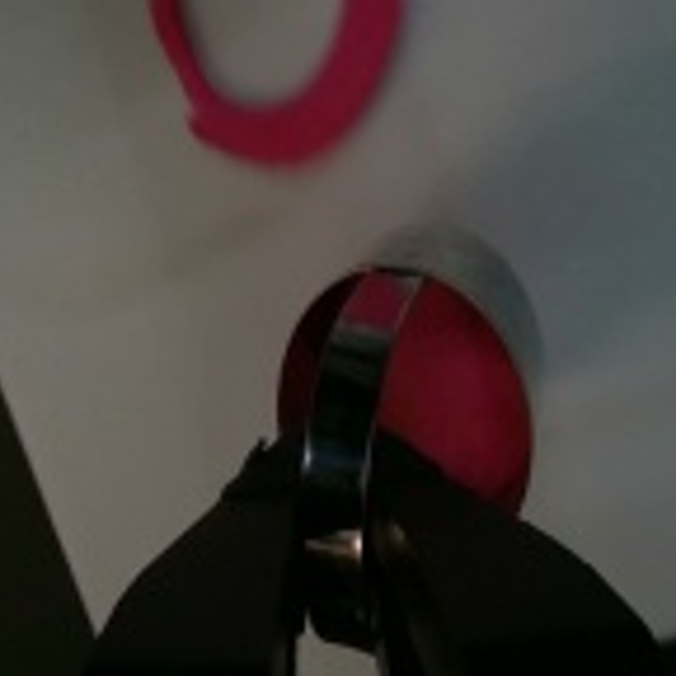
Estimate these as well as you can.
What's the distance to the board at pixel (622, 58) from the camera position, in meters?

0.198 m

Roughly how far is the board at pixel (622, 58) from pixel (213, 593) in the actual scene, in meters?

0.163 m

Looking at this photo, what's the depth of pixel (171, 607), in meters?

0.081 m

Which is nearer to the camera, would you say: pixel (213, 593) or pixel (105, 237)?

pixel (213, 593)

